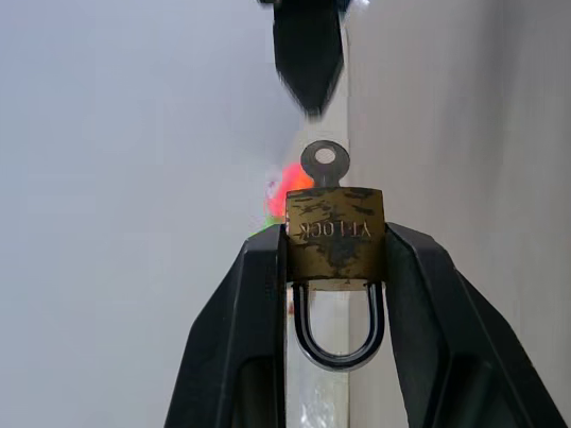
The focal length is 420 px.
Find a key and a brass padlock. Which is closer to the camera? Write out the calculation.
Key: pixel (326, 159), depth ≈ 11.2 cm
Brass padlock: pixel (334, 236), depth ≈ 8.8 cm
Comparison: 8.8 < 11.2
Closer to the camera: brass padlock
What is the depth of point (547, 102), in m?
0.178
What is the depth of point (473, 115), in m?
0.232
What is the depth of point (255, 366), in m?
0.060
